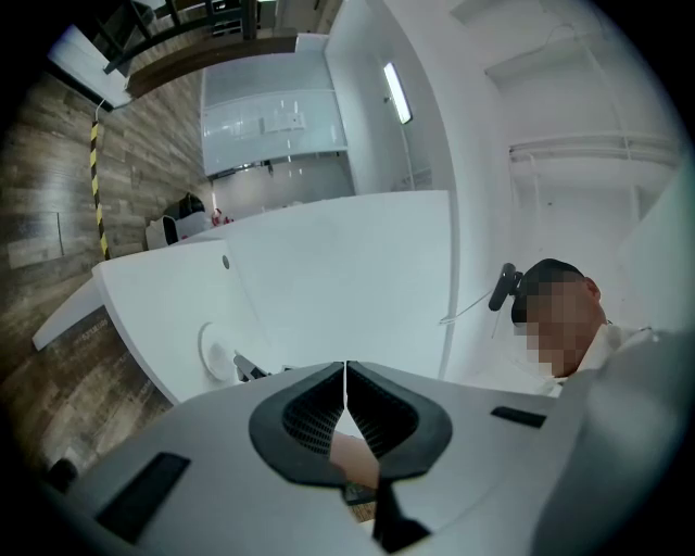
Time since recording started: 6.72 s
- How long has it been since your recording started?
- 6.72 s
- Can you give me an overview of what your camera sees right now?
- I see an indoor room through a wide, round lens, with white furniture, white walls and a wood-look floor. A person with dark hair, whose face is blurred out, is on the right. My gripper's dark jaws are at the bottom of the view.
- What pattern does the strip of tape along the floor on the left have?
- Black and yellow stripes
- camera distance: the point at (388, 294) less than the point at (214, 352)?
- Nope.
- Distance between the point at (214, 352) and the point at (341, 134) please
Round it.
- Around 147in.
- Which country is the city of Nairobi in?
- Nairobi is in Kenya.
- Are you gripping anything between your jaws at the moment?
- No, nothing that I can see
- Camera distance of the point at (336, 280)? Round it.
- Around 35in.
